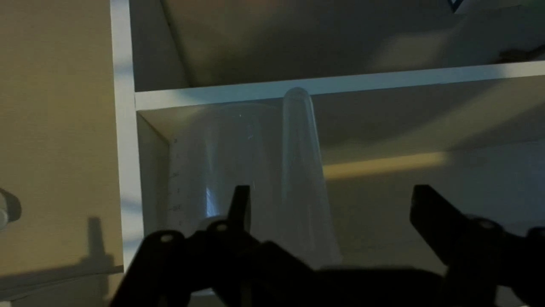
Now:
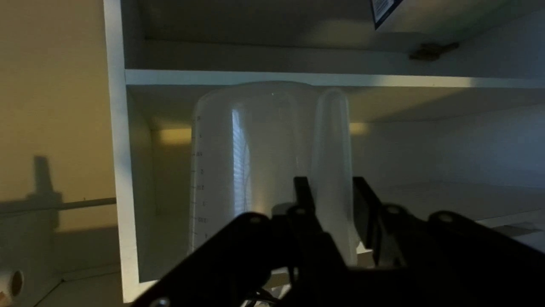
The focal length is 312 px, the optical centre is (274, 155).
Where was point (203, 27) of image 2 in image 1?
[246, 68]
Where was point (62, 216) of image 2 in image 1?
[110, 281]
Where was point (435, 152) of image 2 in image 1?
out of view
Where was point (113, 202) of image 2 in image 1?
hidden
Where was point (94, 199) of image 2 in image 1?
hidden
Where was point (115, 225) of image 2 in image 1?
hidden
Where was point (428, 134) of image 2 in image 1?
[531, 158]
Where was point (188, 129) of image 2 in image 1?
hidden
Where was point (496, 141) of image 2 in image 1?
out of view
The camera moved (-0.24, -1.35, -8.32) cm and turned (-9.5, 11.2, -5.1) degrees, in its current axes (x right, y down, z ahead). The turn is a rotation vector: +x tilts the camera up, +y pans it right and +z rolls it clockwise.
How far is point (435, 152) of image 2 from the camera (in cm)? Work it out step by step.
In image 1: out of view, so can't triangulate
Depth ≈ 85.6 cm
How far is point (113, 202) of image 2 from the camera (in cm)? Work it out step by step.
In image 1: hidden, so can't triangulate
Depth ≈ 63.2 cm
